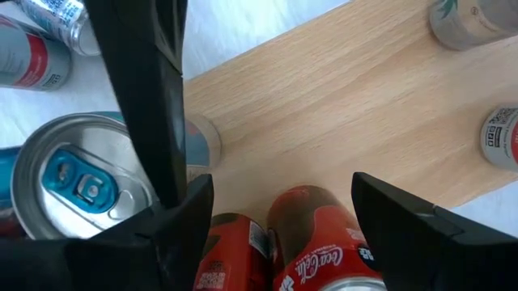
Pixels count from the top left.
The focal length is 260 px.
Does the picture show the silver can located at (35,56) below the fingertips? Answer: no
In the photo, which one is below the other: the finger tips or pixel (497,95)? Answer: the finger tips
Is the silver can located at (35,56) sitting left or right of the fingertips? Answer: left
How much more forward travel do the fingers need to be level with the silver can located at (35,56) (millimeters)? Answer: 122
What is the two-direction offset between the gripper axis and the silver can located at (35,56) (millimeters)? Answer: 187 left and 50 up
